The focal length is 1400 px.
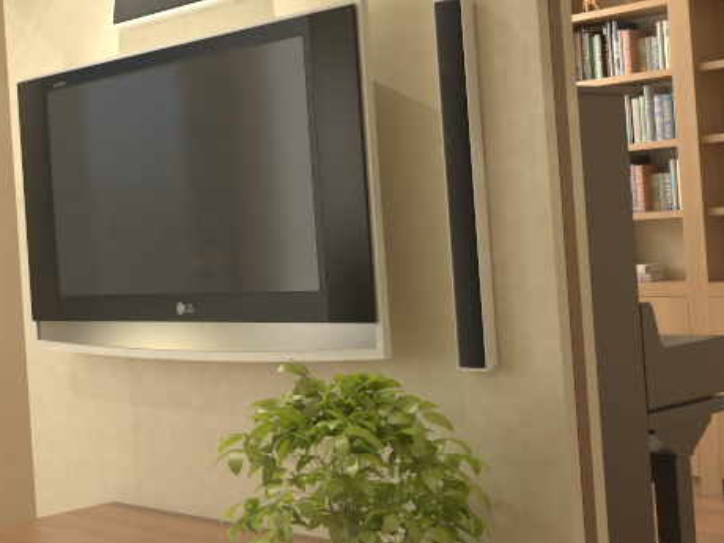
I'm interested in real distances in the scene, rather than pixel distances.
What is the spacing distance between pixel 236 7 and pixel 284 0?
172mm

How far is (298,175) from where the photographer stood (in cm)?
307

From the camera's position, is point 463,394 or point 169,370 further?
point 169,370

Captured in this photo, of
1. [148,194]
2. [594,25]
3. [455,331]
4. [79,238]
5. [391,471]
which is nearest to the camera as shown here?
[391,471]

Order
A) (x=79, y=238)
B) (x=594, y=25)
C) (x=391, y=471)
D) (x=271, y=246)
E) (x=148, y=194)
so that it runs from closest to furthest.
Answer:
(x=391, y=471), (x=271, y=246), (x=148, y=194), (x=79, y=238), (x=594, y=25)

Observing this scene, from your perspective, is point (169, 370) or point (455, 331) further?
point (169, 370)

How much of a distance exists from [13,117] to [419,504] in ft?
6.36

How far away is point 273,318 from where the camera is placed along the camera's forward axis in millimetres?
3160

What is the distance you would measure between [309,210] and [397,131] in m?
0.26

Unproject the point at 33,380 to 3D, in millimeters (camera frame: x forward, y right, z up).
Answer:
(4119, -978, -324)

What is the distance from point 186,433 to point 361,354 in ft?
2.65

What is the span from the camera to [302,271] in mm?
3081

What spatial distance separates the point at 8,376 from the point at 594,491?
2899mm

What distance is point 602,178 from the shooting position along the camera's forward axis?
3.27 metres

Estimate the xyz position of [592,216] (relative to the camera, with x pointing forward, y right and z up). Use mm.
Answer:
(3242, 527, 128)

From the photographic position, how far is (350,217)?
9.72 feet

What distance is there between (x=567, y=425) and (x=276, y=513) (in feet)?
1.94

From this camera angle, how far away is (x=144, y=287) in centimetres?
350

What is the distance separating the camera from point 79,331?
3.75 m

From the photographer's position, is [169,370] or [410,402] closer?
[410,402]

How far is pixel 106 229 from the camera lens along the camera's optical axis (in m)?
3.61

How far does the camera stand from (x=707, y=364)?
3.56 meters

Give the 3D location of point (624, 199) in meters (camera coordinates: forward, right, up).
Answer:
(3.33, 0.61, 0.17)
